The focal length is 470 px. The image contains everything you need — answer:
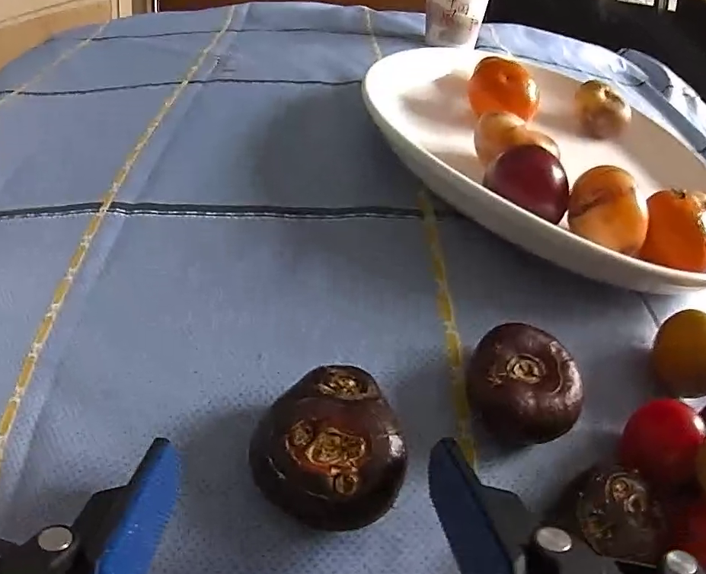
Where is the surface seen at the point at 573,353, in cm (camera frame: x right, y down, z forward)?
(9.0, 2.5, 17.4)

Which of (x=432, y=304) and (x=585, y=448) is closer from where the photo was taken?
(x=585, y=448)

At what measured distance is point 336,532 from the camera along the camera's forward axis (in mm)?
119

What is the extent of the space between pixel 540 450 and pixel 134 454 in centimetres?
13.3

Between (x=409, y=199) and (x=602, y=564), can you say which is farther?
(x=409, y=199)

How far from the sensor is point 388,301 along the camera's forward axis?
0.18 metres

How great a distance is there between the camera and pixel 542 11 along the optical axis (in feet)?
3.42

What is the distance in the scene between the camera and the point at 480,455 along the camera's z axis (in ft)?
0.46

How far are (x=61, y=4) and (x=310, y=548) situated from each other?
1.36 m

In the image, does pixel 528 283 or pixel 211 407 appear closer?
pixel 211 407

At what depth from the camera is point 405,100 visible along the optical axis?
11.09 inches

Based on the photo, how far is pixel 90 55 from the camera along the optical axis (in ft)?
1.24

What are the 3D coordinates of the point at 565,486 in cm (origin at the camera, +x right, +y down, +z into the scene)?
(7.3, 6.4, 13.5)

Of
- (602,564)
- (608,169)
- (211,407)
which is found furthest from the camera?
(608,169)

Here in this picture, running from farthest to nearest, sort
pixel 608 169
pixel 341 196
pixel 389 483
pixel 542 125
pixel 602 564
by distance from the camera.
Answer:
pixel 542 125 → pixel 341 196 → pixel 608 169 → pixel 389 483 → pixel 602 564

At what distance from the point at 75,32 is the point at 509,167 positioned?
0.54 m

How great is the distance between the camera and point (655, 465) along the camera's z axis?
0.12 meters

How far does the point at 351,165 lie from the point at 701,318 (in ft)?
0.61

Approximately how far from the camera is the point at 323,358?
161mm

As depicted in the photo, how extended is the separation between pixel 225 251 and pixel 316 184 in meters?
0.06

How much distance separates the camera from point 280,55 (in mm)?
376

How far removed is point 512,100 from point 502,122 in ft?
0.19

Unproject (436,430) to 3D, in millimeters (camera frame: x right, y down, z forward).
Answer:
(28, 46, 146)
